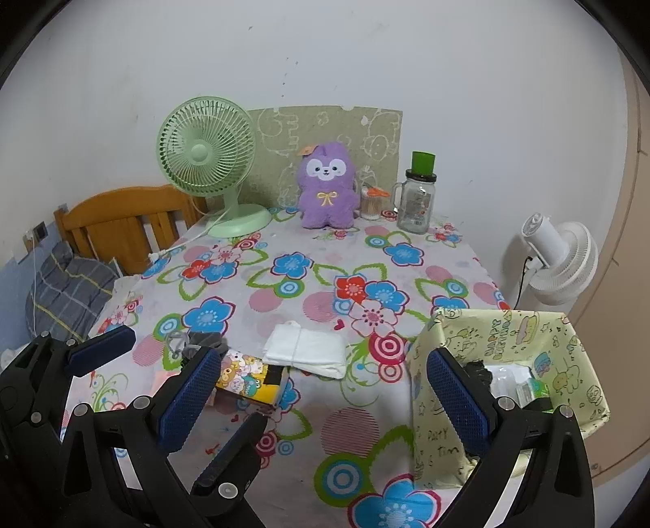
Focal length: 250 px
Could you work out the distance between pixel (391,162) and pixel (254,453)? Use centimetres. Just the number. 66.7
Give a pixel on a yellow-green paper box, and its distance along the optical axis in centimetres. (528,337), 21.3cm
